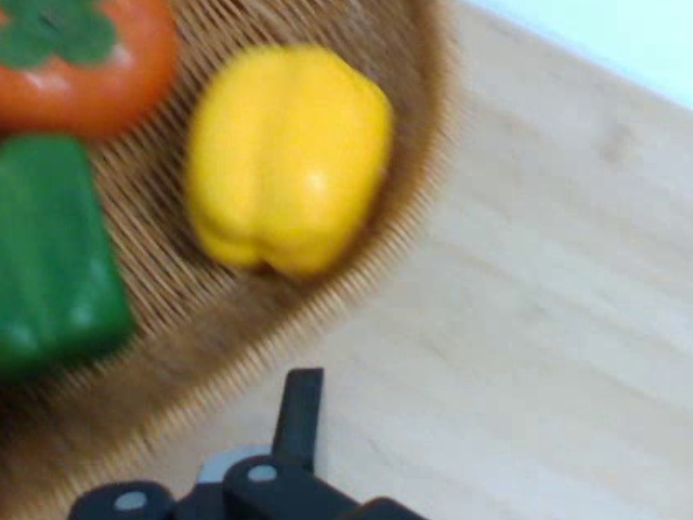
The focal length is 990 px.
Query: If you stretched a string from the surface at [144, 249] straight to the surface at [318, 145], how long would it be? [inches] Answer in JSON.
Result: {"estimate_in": 4}
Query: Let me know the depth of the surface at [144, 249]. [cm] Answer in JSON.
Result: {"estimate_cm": 41}
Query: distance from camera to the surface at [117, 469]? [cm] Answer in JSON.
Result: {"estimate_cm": 31}
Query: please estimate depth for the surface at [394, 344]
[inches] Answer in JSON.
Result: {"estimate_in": 16}
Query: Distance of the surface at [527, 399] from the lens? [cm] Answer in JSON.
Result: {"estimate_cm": 41}
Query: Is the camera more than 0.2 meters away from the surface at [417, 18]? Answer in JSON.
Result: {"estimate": true}
